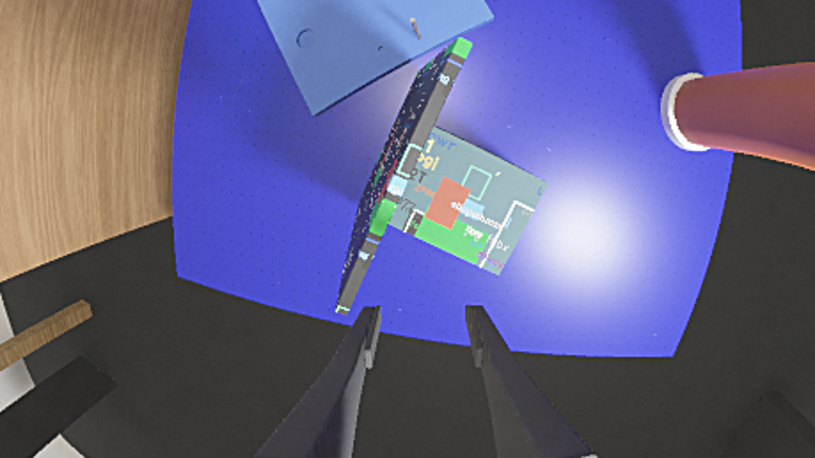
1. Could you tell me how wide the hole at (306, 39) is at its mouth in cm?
2.3 centimetres
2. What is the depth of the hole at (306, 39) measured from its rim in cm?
0.6 centimetres
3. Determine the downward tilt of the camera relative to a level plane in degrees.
73 degrees
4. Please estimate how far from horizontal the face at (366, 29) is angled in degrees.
0 degrees
